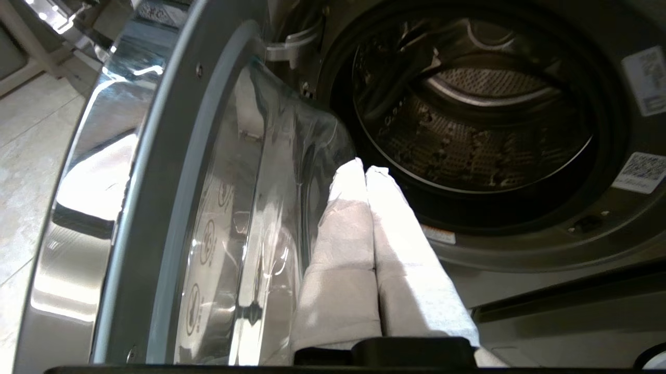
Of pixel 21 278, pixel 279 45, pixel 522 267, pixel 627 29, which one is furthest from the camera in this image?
pixel 21 278

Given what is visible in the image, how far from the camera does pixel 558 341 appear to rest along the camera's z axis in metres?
0.704

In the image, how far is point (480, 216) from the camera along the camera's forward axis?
61.0 centimetres

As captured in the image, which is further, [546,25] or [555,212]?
[555,212]

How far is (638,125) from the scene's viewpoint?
329 millimetres

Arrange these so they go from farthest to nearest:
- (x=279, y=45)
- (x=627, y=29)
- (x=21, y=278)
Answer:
(x=21, y=278) → (x=279, y=45) → (x=627, y=29)

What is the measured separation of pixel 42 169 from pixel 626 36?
4.284 feet

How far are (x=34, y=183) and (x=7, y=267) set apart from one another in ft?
0.797

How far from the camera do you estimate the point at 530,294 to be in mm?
735

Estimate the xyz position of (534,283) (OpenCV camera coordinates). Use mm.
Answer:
(383, 182, 638)

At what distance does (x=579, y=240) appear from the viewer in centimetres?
50.1

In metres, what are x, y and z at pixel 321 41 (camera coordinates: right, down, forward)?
(-0.015, -0.188, 0.428)

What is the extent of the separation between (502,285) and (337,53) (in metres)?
0.567

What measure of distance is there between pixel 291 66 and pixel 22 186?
98.8 cm

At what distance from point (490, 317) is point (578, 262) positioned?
0.405 m

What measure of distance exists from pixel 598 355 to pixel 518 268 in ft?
0.876

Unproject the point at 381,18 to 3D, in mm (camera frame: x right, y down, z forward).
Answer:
(52, -185, 365)

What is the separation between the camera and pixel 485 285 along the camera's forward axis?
2.346 ft

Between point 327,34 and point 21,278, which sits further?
point 21,278

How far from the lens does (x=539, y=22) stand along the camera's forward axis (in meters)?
0.300

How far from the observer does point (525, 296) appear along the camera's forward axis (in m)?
0.752

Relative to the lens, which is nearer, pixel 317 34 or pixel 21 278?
pixel 317 34

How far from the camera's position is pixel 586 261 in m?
0.514
